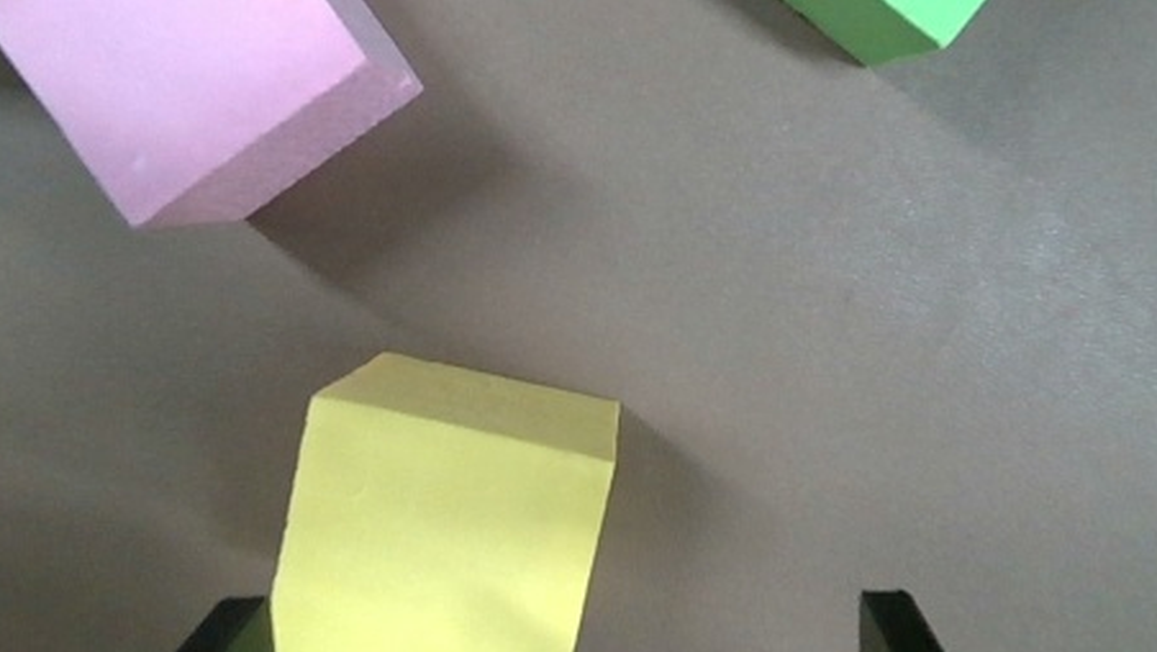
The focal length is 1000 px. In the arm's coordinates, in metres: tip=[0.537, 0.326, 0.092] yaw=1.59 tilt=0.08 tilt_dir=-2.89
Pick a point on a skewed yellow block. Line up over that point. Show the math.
Skewed yellow block: pixel (450, 494)
Spot straight below the gripper: (583, 534)
Offset right in the picture ≈ -0.027 m
Offset up in the picture ≈ 0.009 m
Picture right, in the arm's axes = (cos(yaw), sin(yaw)) = (cos(1.59), sin(1.59)) = (-0.019, 1.000)
Picture up, in the arm's axes = (-sin(yaw), cos(yaw)) = (-1.000, -0.019)
Move = offset right · picture right + offset up · picture up = -0.027 · (-0.019, 1.000) + 0.009 · (-1.000, -0.019) = (-0.008, -0.027) m
Goal = tip + move = (0.537, 0.326) + (-0.008, -0.027) = (0.529, 0.299) m
Length of the move = √((-0.008)² + (-0.027)²) = 0.028 m
Lined up already (within 0.02 m)? 0.028 ≥ 0.02, so no
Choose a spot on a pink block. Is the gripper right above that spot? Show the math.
Pink block: pixel (170, 6)
Spot straight below the gripper: (583, 534)
Offset right in the picture ≈ -0.080 m
Offset up in the picture ≈ 0.107 m
Picture right, in the arm's axes = (cos(yaw), sin(yaw)) = (cos(1.59), sin(1.59)) = (-0.019, 1.000)
Picture up, in the arm's axes = (-sin(yaw), cos(yaw)) = (-1.000, -0.019)
Move = offset right · picture right + offset up · picture up = -0.080 · (-0.019, 1.000) + 0.107 · (-1.000, -0.019) = (-0.105, -0.082) m
Goal = tip + move = (0.537, 0.326) + (-0.105, -0.082) = (0.432, 0.244) m
Length of the move = √((-0.105)² + (-0.082)²) = 0.133 m
Lined up (within 0.02 m)? 0.133 ≥ 0.02, so no
